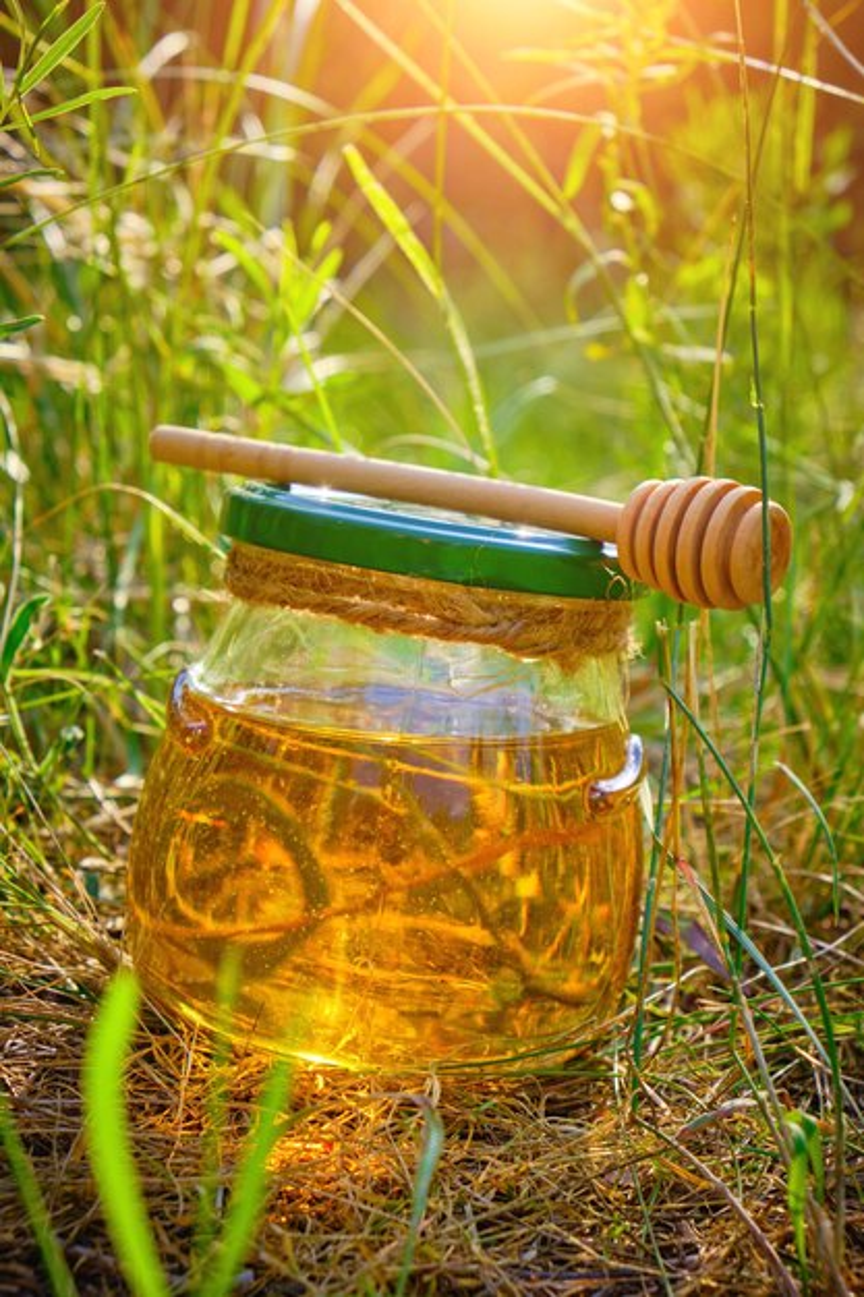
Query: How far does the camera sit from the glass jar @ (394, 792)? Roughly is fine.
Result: 0.43 m
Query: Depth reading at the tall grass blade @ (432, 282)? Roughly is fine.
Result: 0.53 m
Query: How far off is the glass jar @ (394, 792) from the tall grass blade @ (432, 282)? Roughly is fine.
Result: 0.15 m
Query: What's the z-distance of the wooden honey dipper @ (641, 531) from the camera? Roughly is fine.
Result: 0.41 m
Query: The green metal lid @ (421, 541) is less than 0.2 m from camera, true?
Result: No
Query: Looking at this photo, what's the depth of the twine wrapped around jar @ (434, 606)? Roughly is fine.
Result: 0.43 m
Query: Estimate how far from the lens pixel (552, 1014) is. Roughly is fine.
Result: 0.44 m
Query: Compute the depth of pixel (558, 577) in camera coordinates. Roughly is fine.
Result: 0.43 m
